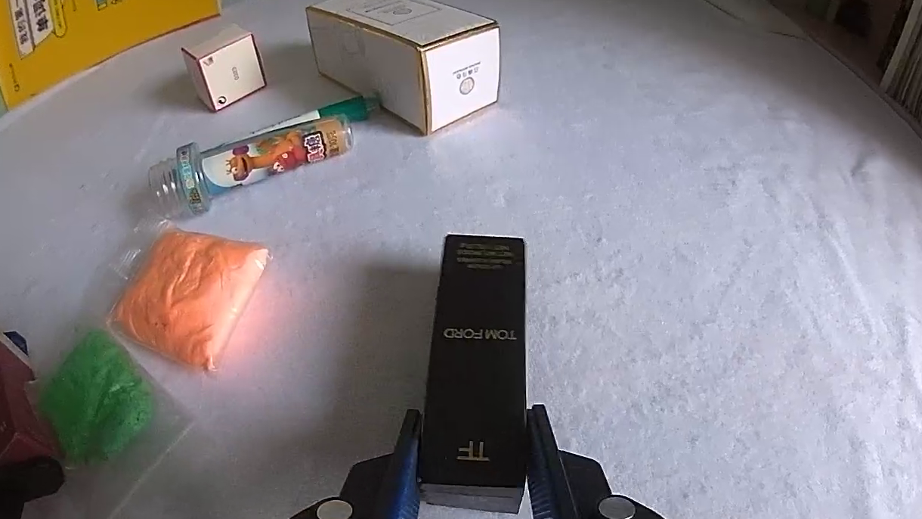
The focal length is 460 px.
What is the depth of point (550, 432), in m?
0.104
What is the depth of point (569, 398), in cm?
13.7
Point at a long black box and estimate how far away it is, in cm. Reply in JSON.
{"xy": [477, 362], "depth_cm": 11.7}
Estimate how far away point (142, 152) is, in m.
0.218
